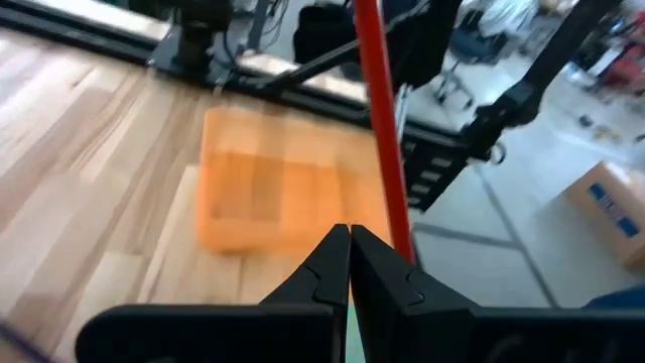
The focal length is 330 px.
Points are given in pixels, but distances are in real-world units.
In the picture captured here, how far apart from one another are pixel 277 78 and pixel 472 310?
0.600 metres

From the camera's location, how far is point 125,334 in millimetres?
35

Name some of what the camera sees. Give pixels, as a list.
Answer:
- red pencil (383, 132)

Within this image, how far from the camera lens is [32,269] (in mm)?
289

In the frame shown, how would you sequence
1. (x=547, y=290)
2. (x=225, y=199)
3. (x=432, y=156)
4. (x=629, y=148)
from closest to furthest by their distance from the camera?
1. (x=225, y=199)
2. (x=432, y=156)
3. (x=547, y=290)
4. (x=629, y=148)

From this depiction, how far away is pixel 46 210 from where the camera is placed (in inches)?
12.93

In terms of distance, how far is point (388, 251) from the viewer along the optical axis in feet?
0.275

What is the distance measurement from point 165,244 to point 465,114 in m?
3.383

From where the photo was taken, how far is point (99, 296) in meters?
0.292

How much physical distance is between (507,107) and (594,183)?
256.1cm

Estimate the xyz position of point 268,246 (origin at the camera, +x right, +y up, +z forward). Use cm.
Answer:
(-6.4, -7.1, 37.2)

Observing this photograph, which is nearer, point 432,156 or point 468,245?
point 432,156

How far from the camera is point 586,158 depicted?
3.468 metres

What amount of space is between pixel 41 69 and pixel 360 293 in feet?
1.933

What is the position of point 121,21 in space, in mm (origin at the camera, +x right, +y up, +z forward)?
(-378, 302, 601)

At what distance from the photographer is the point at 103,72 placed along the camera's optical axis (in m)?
0.502

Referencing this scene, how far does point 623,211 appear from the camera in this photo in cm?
227.9

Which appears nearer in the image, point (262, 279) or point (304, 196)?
point (262, 279)
